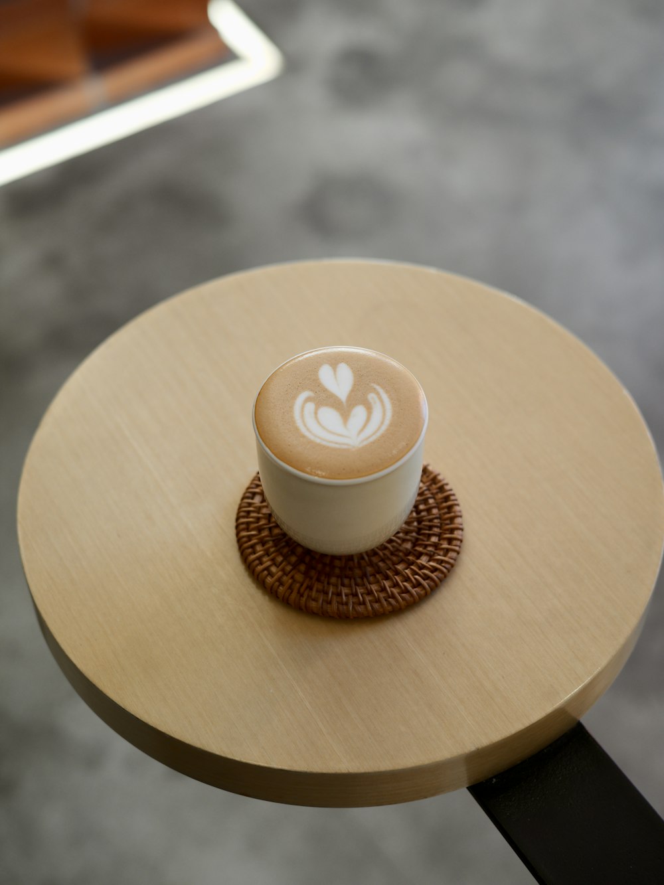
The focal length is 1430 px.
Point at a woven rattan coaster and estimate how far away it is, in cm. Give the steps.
Position in the image: (358, 570)
Edge pixels: (246, 565), (459, 549)
Size in pixels = √((459 − 246)² + (565 − 549)²) = 214 px
Physical size ≈ 10.9 cm
Distance = focal length × physical size ÷ size in pixels = 1430 × 10.9 ÷ 214 = 72.8 cm
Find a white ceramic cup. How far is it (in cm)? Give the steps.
Position in the image: (341, 500)
Edge pixels: (268, 500), (415, 496)
Size in pixels = √((415 − 268)² + (500 − 496)²) = 147 px
Physical size ≈ 7.0 cm
Distance = focal length × physical size ÷ size in pixels = 1430 × 7.0 ÷ 147 = 68.1 cm
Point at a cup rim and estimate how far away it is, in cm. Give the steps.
Position in the image: (328, 479)
Edge pixels: (251, 422), (425, 431)
Size in pixels = √((425 − 251)² + (431 − 422)²) = 174 px
Physical size ≈ 8.0 cm
Distance = focal length × physical size ÷ size in pixels = 1430 × 8.0 ÷ 174 = 65.7 cm
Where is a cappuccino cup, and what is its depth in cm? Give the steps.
Position in the image: (341, 447)
Edge pixels: (339, 553), (341, 346)
Size in pixels = √((341 − 339)² + (553 − 346)²) = 207 px
Physical size ≈ 9.8 cm
Distance = focal length × physical size ÷ size in pixels = 1430 × 9.8 ÷ 207 = 67.7 cm
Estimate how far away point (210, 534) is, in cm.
75.8
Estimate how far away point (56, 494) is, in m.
0.78
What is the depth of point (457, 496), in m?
0.77
